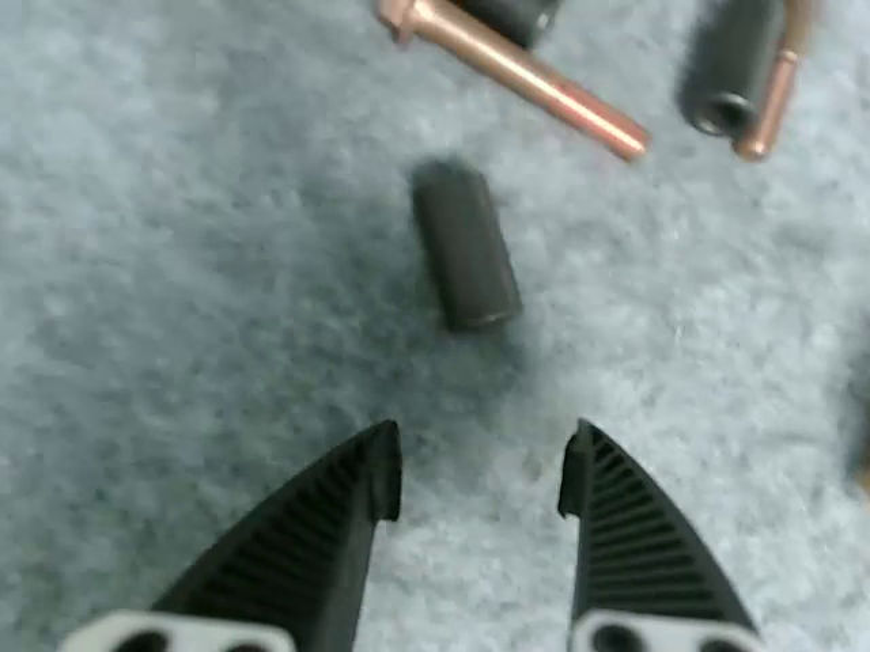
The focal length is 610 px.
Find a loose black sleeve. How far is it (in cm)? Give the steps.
Position in the image: (465, 245)
Edge pixels: (425, 255), (501, 232)
Apparent size = √((501 − 425)² + (255 − 232)²) = 79 px
Actual size ≈ 1.8 cm
Distance from the camera = focal length × actual size / apparent size = 610 × 1.8 / 79 = 13.9 cm
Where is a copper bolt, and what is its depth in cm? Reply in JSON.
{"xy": [509, 61], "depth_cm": 14.6}
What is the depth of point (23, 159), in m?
0.124
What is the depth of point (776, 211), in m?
0.167
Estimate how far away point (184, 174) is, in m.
0.130
